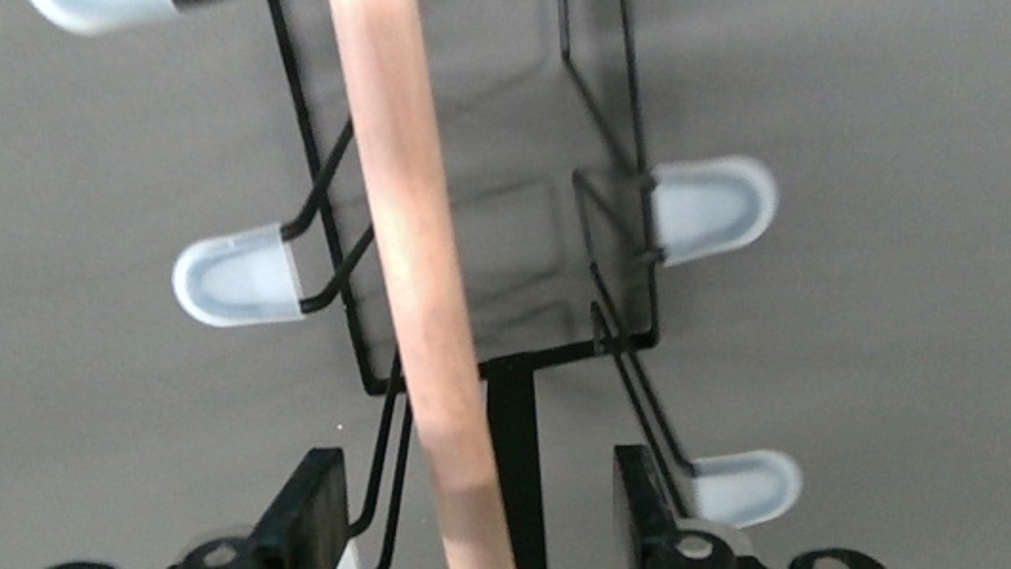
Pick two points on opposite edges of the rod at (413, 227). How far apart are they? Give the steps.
Real span ≈ 1.3 cm
Endpoints: (376, 235), (450, 220)
Apparent span = √((450 - 376)² + (235 - 220)²) = 76 px
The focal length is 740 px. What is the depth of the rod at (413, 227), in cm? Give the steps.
Distance from the camera = focal length × real span / apparent span = 740 × 1.3 / 76 = 12.7 cm
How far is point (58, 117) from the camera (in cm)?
28.3
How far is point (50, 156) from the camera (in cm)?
28.8
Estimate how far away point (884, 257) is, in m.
0.32
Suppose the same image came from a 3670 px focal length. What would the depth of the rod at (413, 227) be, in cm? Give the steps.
Distance from the camera = focal length × real span / apparent span = 3670 × 1.3 / 76 = 62.8 cm
